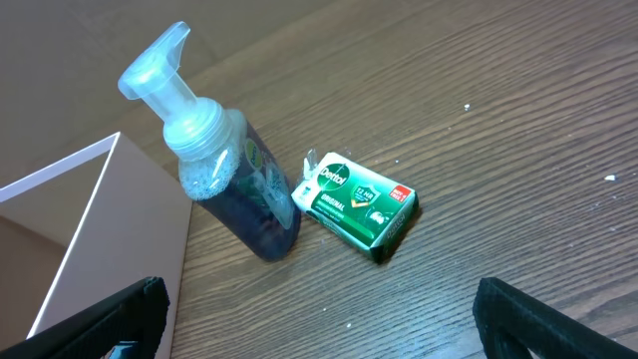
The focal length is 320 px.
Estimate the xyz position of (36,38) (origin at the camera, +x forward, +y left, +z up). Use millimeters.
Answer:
(504, 440, 220)

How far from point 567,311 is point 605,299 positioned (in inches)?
0.76

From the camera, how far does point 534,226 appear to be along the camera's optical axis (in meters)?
0.205

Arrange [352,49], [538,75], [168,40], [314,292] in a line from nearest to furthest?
[168,40], [314,292], [538,75], [352,49]

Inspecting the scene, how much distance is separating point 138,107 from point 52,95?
0.140 meters

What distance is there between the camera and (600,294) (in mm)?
172

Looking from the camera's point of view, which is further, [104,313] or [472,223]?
[472,223]

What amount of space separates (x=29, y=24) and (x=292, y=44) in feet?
1.320

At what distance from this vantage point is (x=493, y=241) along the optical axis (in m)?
0.209

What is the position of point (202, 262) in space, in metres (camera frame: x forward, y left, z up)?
(0.295, 0.104, -0.077)

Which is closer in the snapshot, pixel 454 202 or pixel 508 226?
pixel 508 226

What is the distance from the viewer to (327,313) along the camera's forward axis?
222 millimetres

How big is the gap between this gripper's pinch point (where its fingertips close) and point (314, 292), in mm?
148

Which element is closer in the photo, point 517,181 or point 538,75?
point 517,181

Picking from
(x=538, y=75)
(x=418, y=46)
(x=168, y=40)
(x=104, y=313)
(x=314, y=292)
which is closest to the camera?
(x=104, y=313)

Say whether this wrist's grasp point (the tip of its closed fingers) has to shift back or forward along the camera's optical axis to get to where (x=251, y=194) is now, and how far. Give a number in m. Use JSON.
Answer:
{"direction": "forward", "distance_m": 0.124}

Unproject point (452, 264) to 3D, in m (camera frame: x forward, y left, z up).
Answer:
(0.210, -0.089, -0.057)

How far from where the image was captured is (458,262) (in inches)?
8.25

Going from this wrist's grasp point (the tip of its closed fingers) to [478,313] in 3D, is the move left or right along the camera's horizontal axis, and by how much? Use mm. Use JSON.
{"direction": "right", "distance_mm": 47}

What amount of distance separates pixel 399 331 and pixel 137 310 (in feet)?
0.535

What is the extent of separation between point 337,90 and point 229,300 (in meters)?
0.254

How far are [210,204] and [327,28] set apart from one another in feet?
1.264

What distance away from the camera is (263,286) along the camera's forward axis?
0.837ft

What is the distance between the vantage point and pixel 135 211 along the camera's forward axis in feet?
0.881

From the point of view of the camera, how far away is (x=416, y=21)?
40.9 cm

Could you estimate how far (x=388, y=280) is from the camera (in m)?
0.220

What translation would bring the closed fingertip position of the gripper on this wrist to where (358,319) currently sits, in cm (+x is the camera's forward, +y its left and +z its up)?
(11.7, -2.8, -5.8)
